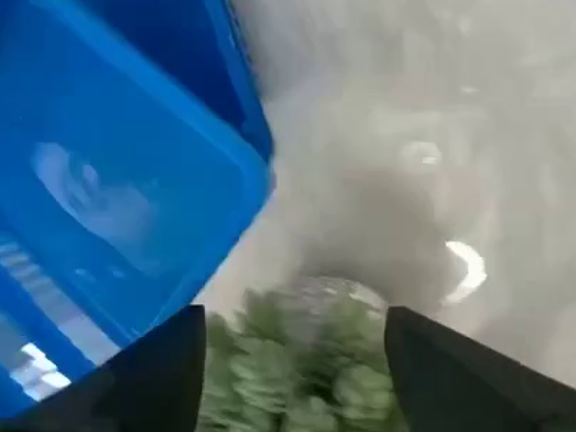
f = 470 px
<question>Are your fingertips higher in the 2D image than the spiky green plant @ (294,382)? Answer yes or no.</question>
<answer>yes</answer>
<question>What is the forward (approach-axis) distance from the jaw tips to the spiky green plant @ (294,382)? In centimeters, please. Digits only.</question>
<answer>3.8</answer>
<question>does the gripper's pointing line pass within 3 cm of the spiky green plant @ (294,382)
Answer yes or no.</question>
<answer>no</answer>
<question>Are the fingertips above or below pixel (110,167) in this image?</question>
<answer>below</answer>
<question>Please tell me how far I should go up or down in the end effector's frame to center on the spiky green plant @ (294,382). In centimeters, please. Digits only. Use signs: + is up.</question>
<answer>-4.4</answer>
